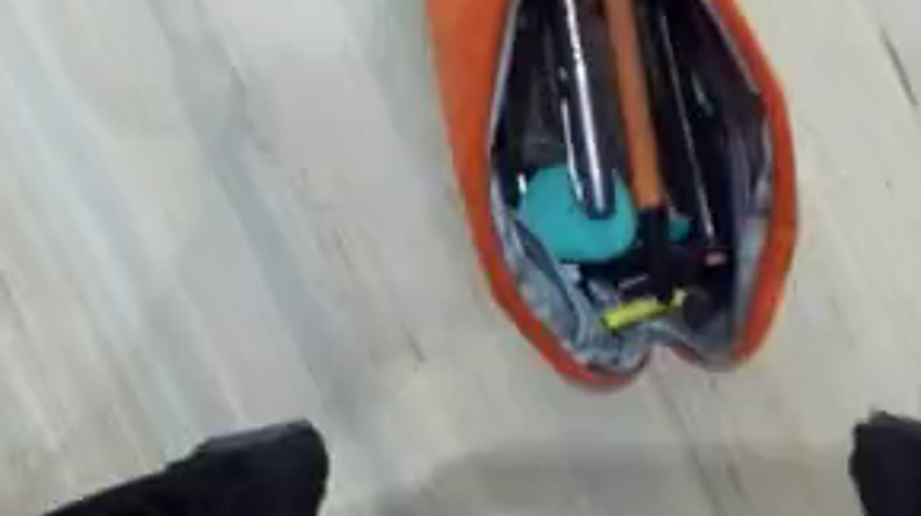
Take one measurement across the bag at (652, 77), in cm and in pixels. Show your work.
Physical size ≈ 10.0 cm
Edge pixels: (440, 113), (767, 59)
Size in the image = √((767 - 440)² + (113 - 59)²) = 331 px
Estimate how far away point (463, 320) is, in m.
0.436
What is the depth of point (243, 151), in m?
0.433
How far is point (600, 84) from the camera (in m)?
0.401
